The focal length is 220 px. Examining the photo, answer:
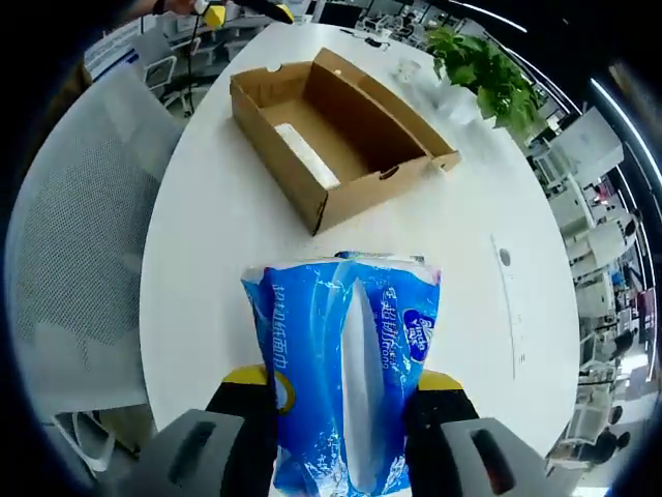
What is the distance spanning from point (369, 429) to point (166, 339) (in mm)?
229

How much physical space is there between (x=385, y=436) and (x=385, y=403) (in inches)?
0.63

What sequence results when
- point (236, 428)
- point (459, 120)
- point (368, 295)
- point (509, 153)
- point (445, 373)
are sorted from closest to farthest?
point (236, 428) < point (368, 295) < point (445, 373) < point (459, 120) < point (509, 153)

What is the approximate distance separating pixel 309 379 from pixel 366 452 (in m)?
0.04

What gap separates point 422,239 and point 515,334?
0.891ft

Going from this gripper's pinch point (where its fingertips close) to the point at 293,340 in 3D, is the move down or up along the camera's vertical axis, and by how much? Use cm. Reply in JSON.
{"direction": "up", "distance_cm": 3.1}

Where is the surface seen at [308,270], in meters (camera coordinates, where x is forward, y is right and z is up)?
(0.077, -0.012, -0.001)

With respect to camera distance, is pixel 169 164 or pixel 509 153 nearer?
pixel 169 164

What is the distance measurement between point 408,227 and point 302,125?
240 mm

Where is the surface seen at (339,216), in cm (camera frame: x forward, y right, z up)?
(24.7, -0.3, 5.8)

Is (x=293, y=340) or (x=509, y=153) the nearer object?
(x=293, y=340)

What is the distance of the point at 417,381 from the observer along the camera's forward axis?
7.3cm

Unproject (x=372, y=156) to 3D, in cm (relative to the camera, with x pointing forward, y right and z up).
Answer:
(30.0, 4.7, 16.7)

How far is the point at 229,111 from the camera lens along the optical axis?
0.29 metres

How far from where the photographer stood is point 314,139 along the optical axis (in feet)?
0.99

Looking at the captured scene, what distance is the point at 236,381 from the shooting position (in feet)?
0.25

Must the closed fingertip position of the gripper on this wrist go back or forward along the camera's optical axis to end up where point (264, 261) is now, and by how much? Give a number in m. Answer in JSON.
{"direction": "forward", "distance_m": 0.102}

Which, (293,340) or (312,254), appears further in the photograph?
(312,254)

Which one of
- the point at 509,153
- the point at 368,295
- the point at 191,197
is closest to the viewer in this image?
the point at 368,295

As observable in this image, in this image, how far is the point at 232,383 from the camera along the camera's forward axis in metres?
0.07

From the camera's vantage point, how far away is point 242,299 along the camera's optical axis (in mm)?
212

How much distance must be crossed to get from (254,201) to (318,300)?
22.2cm

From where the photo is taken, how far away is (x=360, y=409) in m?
0.07

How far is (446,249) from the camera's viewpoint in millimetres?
306

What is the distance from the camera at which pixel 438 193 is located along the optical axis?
1.120 feet

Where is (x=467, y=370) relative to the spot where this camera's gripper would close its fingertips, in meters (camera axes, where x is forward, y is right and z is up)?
(0.128, 0.170, -0.094)

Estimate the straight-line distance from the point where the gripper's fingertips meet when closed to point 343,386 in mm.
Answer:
61
